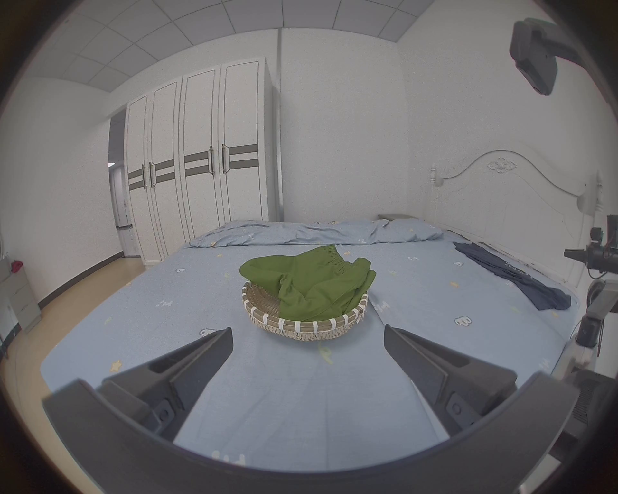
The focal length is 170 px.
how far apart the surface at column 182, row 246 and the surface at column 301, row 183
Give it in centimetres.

roughly 133.4 centimetres

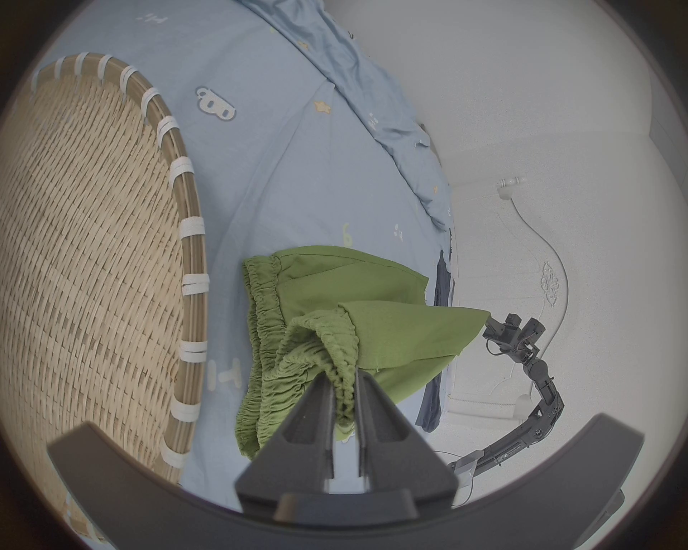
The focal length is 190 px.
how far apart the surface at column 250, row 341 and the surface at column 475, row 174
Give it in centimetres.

roughly 164.3 centimetres

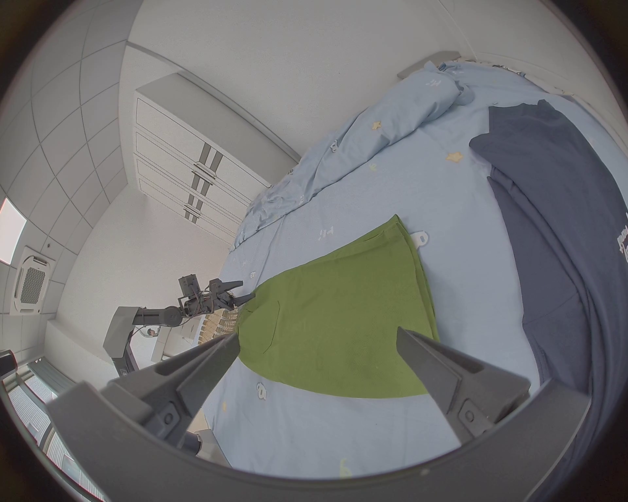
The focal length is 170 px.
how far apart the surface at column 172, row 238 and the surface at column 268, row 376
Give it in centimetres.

roughly 308.1 centimetres

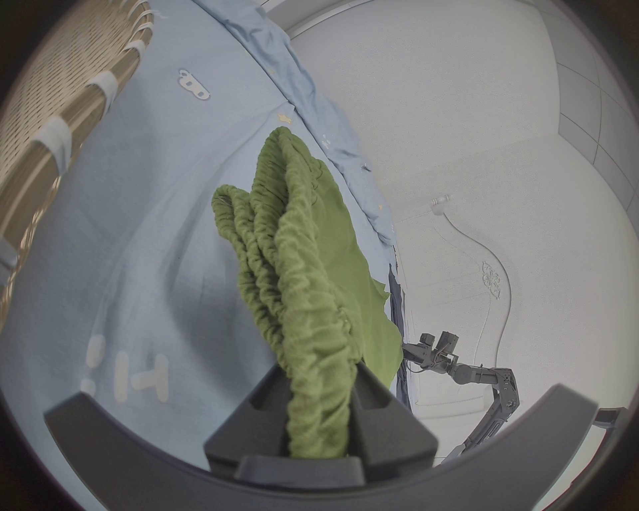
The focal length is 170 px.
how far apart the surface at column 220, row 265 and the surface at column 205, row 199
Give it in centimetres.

roughly 5.3 centimetres

